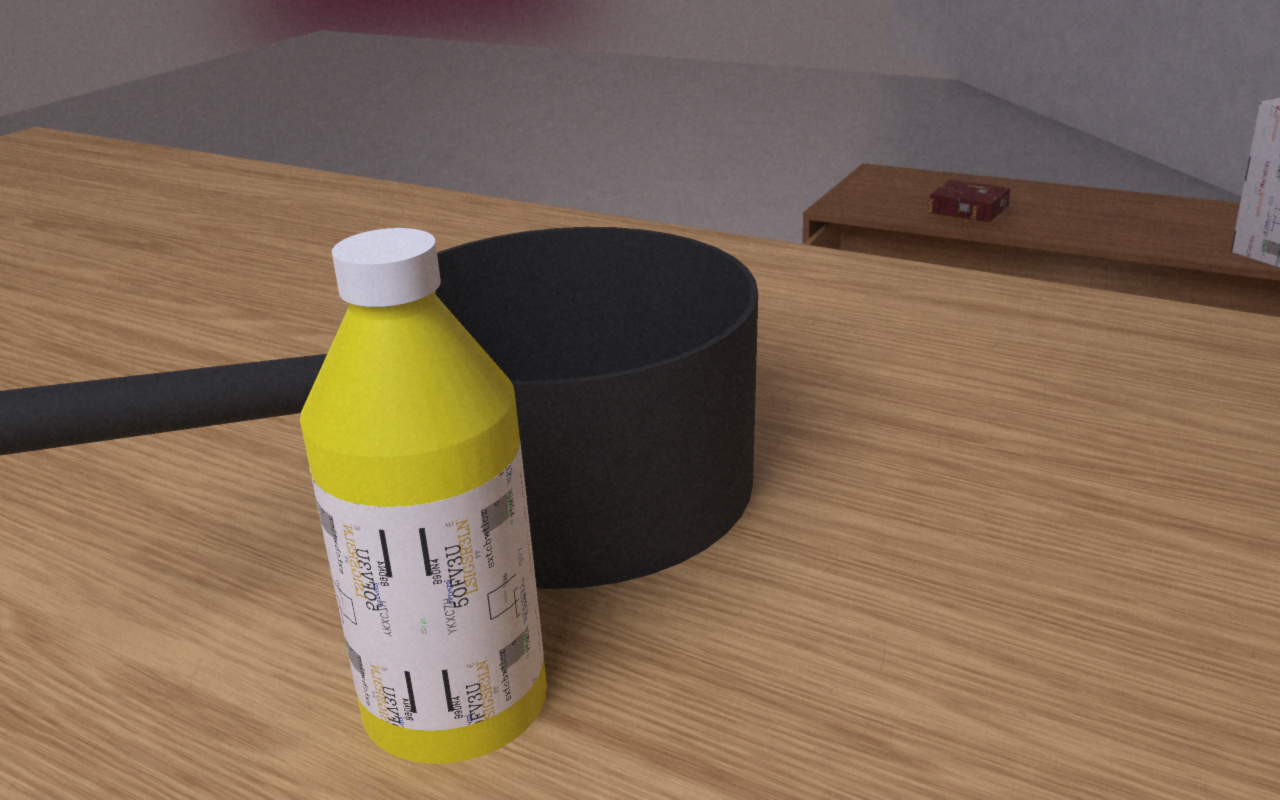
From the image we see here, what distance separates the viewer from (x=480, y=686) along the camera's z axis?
15.37 inches

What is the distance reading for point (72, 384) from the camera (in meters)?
0.41

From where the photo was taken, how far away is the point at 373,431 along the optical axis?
0.34 m

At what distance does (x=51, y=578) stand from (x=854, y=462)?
1.178ft

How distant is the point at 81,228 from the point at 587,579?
0.64 m

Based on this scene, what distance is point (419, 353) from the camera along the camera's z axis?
13.71 inches

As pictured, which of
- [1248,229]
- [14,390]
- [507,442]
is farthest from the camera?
[1248,229]

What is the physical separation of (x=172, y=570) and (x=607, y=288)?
0.790ft

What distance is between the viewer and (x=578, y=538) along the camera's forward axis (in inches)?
18.56

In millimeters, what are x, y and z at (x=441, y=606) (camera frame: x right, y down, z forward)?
(-62, 64, 371)

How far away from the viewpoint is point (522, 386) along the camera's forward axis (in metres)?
0.44

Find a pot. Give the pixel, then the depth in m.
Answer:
(584, 441), 0.450 m

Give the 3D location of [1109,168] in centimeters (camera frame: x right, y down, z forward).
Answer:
(140.5, -69.3, 355.7)

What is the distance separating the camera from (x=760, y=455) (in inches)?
22.42

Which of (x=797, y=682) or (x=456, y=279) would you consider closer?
(x=797, y=682)

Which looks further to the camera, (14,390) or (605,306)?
(605,306)

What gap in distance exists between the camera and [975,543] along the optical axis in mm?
498

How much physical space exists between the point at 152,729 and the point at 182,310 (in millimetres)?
403
